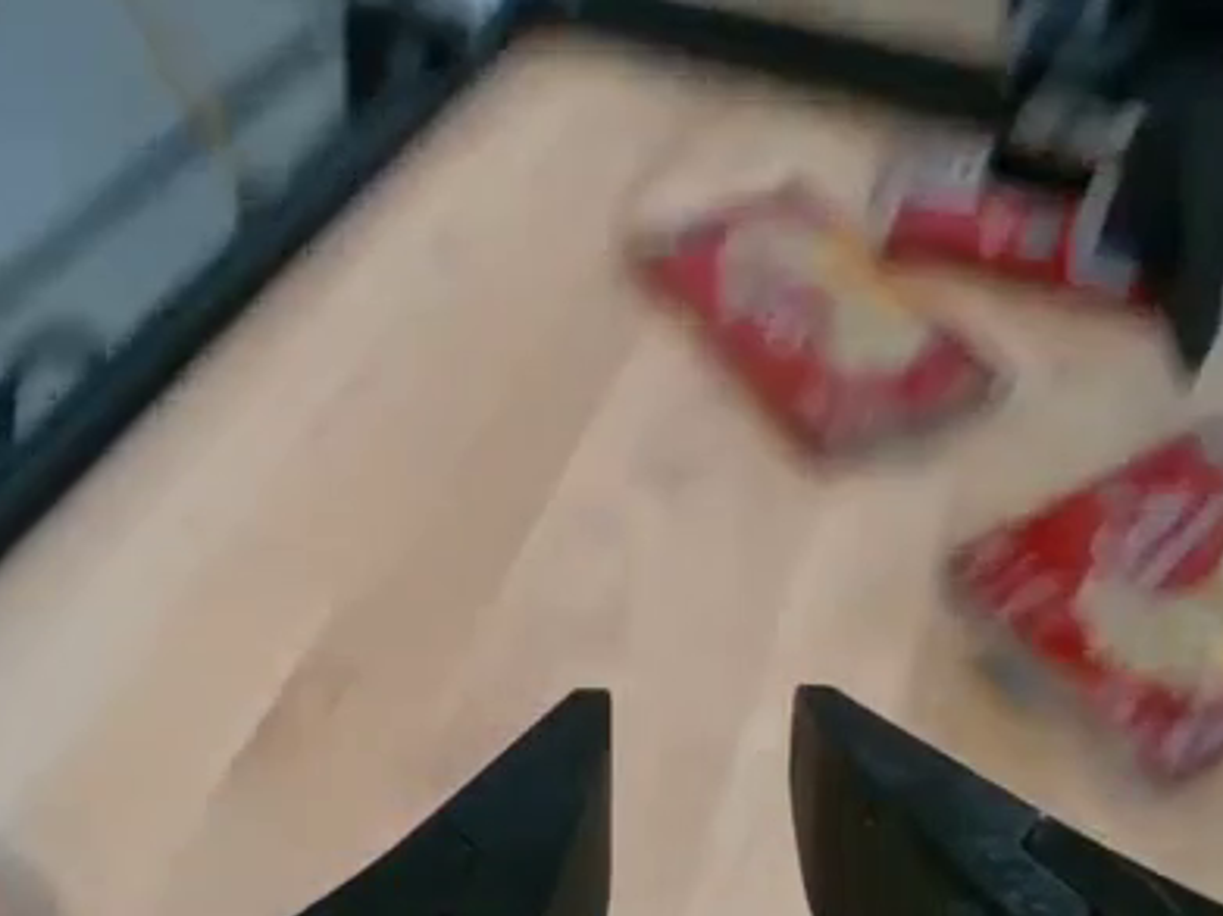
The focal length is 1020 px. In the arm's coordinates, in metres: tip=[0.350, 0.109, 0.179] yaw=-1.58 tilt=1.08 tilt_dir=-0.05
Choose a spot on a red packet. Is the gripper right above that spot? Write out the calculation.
Red packet: pixel (1187, 595)
Spot straight below the gripper: below the image
Offset right in the image ≈ 0.199 m
Offset up in the image ≈ 0.170 m
Image right, in the arm's axes = (cos(yaw), sin(yaw)) = (cos(-1.58), sin(-1.58)) = (-0.009, -1.000)
Image up, in the arm's axes = (-sin(yaw), cos(yaw)) = (1.000, -0.009)
Move = offset right × image right + offset up × image up = 0.199 × (-0.009, -1.000) + 0.170 × (1.000, -0.009) = (0.168, -0.201) m
Target = tip + move = (0.350, 0.109) + (0.168, -0.201) = (0.518, -0.092) m
Length of the move = √(0.168² + (-0.201)²) = 0.262 m
Lined up (within 0.02 m)? 0.262 ≥ 0.02, so no
